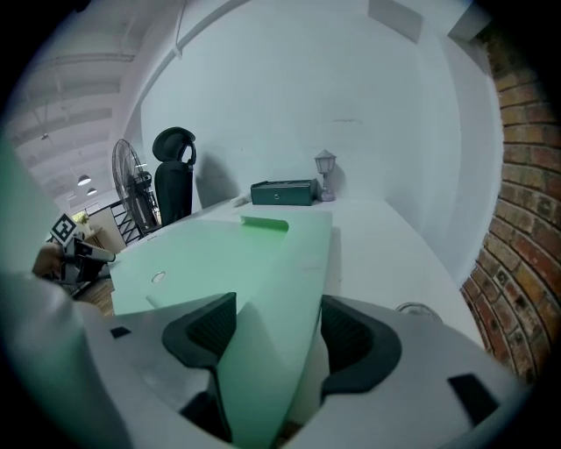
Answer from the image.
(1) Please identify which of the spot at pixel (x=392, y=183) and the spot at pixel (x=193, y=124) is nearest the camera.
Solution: The spot at pixel (x=392, y=183)
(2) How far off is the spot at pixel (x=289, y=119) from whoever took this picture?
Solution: Roughly 45.0 cm
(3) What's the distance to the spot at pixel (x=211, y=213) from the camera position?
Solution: Roughly 50.1 cm
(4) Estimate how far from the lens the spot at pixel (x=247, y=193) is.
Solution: Roughly 58.2 cm
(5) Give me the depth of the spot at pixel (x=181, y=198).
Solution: Roughly 61.7 cm
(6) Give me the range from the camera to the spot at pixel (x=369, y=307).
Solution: Roughly 6.1 cm
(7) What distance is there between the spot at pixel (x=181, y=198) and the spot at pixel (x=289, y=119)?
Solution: Roughly 66.6 cm
